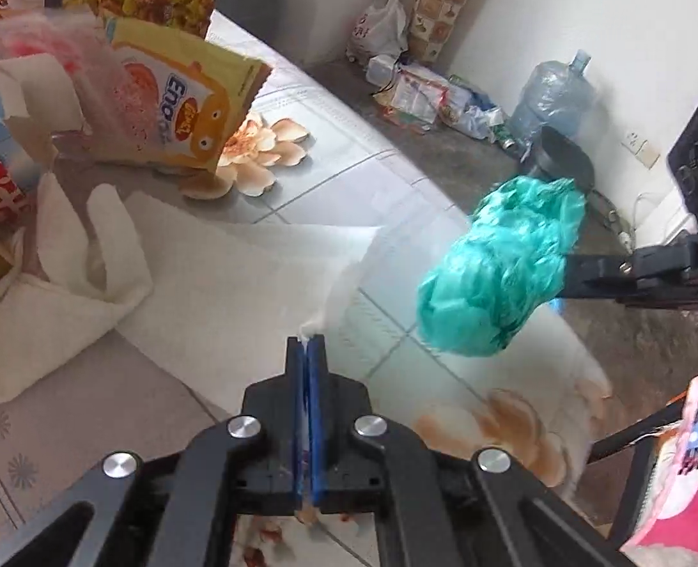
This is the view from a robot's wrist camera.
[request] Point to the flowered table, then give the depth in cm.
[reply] <349, 158>, 25 cm
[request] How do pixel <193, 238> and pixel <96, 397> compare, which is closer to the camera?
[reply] pixel <96, 397>
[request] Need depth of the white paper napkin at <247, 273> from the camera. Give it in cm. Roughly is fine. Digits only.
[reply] 18
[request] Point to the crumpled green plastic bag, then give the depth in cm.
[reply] <496, 267>, 15 cm
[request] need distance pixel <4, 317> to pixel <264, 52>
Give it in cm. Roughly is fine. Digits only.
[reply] 32
